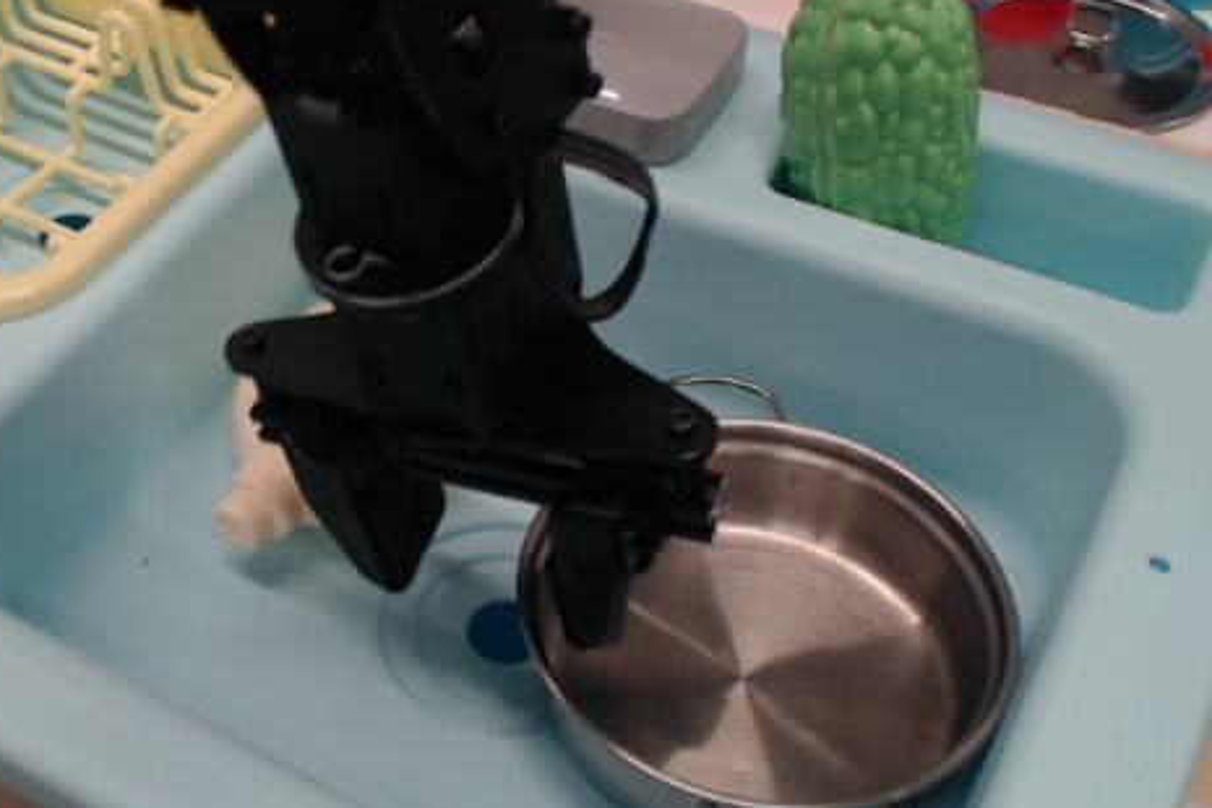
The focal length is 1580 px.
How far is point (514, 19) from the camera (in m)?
0.24
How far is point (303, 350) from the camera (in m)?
0.32
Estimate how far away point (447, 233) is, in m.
0.26
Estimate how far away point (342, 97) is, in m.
0.24
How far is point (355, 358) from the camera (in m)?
0.29
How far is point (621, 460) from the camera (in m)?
0.30
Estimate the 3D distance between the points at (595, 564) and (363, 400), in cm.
5.5
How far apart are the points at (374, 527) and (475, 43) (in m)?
0.12
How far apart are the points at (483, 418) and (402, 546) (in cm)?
7.2
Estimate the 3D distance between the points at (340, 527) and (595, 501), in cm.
6.5
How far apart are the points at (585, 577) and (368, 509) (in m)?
0.05
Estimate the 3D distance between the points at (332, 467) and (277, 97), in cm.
9.5
